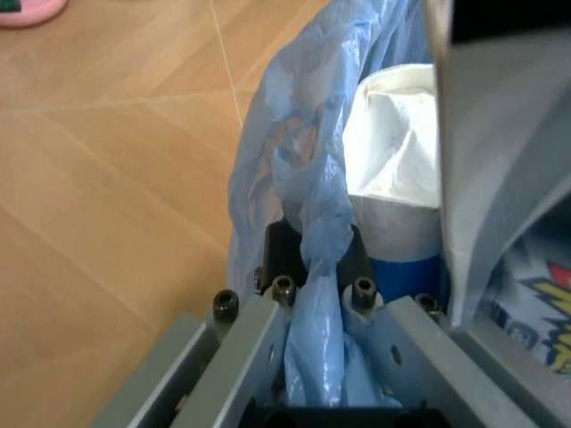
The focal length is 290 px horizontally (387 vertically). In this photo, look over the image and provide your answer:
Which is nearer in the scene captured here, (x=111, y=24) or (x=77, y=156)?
(x=77, y=156)

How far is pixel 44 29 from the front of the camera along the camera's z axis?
2.138ft

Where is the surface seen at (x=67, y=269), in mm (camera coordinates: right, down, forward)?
(-328, 62, 436)

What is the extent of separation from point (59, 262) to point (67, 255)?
12 millimetres

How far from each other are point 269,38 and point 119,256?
570 mm

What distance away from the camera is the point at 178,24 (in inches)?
29.35

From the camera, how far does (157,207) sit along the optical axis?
508mm

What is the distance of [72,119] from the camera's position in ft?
1.83

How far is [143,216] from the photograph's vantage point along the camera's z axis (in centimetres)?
49.5

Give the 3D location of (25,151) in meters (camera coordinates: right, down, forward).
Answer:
(-0.459, -0.087, 0.512)

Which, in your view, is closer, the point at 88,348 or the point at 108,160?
the point at 88,348

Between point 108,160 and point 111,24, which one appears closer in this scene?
point 108,160

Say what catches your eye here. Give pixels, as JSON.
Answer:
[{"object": "blue liner bag", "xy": [308, 242]}]

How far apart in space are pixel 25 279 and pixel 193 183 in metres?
0.27

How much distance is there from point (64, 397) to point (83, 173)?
282 millimetres

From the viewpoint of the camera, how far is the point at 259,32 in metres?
0.79

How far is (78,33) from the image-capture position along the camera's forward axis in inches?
26.26

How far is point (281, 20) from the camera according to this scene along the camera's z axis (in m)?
0.83
